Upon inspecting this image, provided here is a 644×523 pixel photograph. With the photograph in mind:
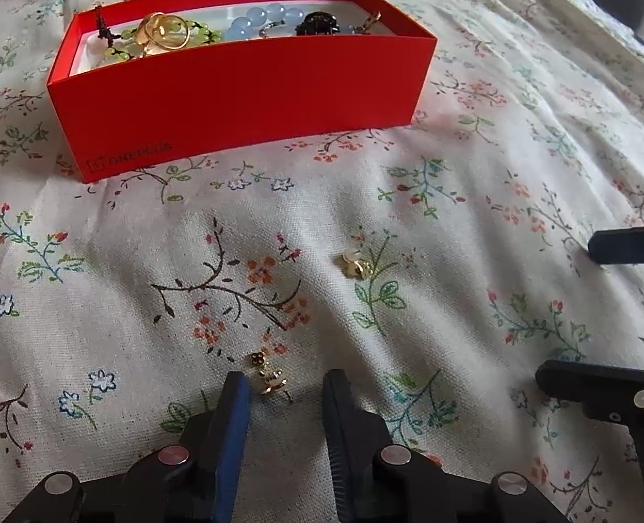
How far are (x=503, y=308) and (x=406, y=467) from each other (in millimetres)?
98

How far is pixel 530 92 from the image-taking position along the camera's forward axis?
25.2 cm

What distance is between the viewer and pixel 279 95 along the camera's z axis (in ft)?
0.529

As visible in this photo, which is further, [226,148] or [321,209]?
[226,148]

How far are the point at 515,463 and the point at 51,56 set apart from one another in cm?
38.5

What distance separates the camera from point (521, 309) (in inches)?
5.62

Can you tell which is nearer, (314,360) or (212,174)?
(314,360)

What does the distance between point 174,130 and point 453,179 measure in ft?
0.436

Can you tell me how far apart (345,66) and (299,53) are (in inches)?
0.96

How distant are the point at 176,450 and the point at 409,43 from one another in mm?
186

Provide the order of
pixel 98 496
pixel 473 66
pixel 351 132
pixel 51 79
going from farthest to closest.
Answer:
pixel 473 66
pixel 351 132
pixel 51 79
pixel 98 496

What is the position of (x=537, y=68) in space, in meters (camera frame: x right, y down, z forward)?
(0.211, -0.186, 0.289)

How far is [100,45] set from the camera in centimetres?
15.3

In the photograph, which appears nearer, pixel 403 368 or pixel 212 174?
pixel 403 368

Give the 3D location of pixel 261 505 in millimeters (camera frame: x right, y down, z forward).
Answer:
(-16, 71, 93)

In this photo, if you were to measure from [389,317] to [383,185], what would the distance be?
0.065m

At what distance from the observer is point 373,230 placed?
0.154 m

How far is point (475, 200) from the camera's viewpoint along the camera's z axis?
0.169 meters

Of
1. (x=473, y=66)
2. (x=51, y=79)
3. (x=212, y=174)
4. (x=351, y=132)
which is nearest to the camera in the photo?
(x=51, y=79)

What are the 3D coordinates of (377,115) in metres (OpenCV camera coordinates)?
(0.031, -0.078, 0.192)

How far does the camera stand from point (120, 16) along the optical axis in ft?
0.539

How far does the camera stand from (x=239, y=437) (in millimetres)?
86

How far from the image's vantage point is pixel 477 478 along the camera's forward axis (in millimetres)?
103
